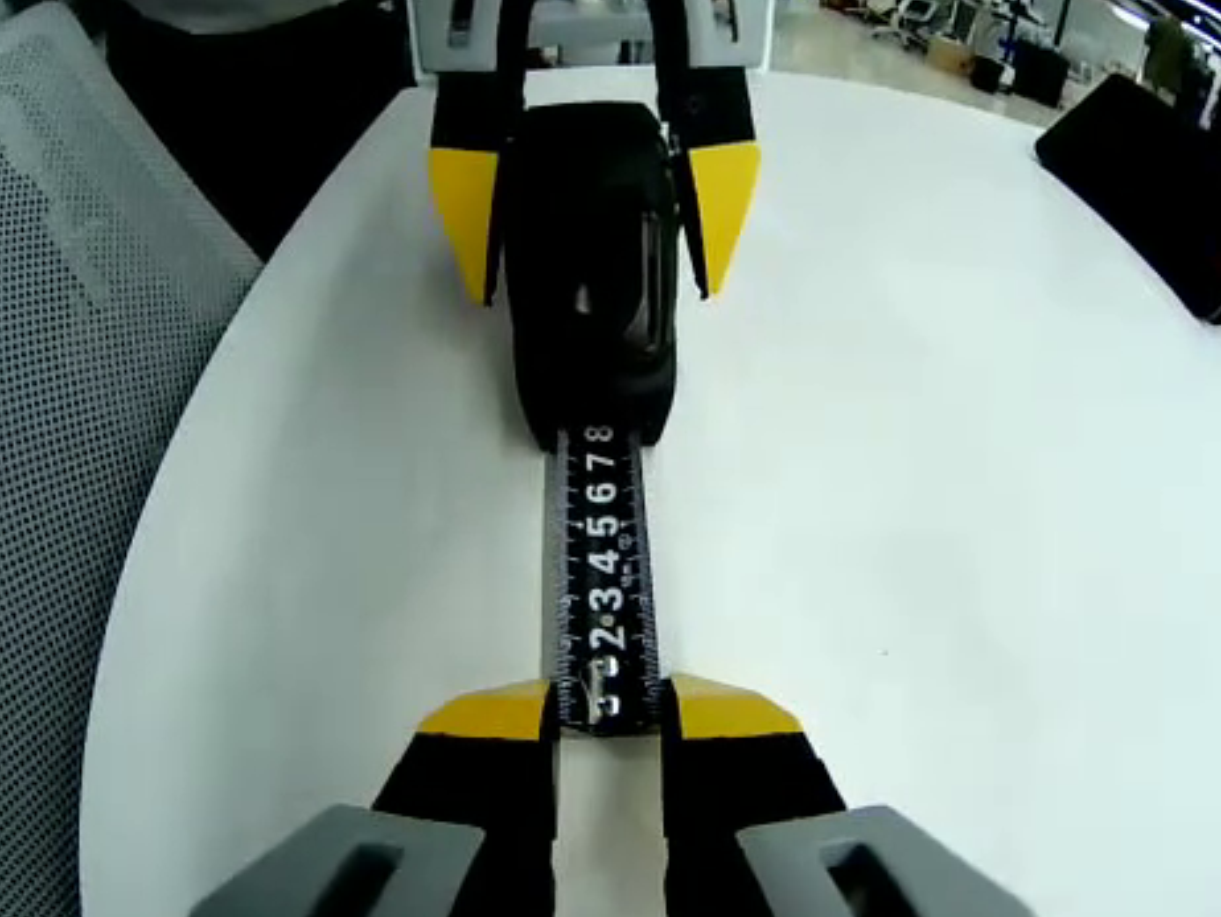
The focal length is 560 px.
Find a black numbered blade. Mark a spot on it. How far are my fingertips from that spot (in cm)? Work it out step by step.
Where the fingertips would meet: at (610, 676), depth ≈ 12.5 cm
Black numbered blade: at (609, 648), depth ≈ 12.4 cm
Ahead = object depth − fingertip depth = 12.4 − 12.5 = -0.1 cm
Right of the fingertips ≈ 0.0 cm
Down from the fingertips ≈ -0.8 cm
Total distance = √(ahead² + right² + down²) = √((-0.1)² + 0.0² + (-0.8)²) = 0.8 cm
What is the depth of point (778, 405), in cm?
17.7
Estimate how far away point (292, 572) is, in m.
0.144
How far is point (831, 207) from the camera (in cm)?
25.9
